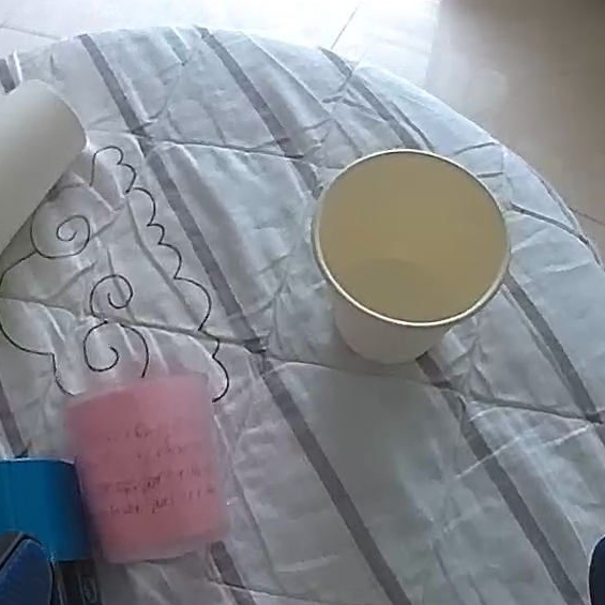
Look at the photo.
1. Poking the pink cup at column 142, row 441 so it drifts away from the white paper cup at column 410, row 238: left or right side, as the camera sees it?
right
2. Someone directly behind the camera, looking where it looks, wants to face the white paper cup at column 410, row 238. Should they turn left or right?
right
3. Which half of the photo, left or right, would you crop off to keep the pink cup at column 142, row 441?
right
